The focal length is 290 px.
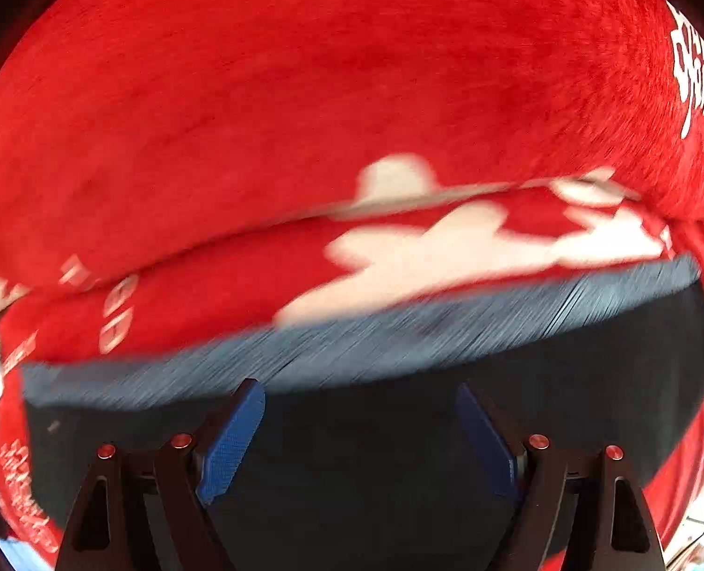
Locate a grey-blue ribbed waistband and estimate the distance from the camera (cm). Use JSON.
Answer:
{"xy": [404, 345], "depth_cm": 14.0}

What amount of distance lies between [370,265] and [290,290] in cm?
5.0

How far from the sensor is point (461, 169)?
0.156m

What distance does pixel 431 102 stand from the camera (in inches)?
4.41

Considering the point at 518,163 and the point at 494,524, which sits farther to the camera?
the point at 518,163

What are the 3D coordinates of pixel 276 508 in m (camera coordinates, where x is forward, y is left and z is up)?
(0.112, 0.040, -0.114)

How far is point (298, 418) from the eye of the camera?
13.1cm

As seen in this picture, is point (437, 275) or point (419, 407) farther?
point (437, 275)

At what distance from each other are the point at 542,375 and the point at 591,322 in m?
0.053

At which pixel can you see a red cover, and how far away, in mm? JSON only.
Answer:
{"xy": [310, 102], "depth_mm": 105}

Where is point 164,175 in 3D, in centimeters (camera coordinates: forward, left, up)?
(11.6, 9.5, 5.7)

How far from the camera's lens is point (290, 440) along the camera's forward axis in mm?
127

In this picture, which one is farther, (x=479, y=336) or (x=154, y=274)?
(x=154, y=274)

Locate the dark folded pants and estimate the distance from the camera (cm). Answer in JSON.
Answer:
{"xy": [450, 433], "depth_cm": 12.2}

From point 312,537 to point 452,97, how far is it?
0.229 metres

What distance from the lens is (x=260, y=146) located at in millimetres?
120

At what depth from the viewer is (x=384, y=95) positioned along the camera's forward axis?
0.107 metres

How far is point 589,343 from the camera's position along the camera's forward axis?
129 millimetres

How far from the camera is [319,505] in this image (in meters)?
0.113

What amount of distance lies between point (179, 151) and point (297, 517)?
0.620ft
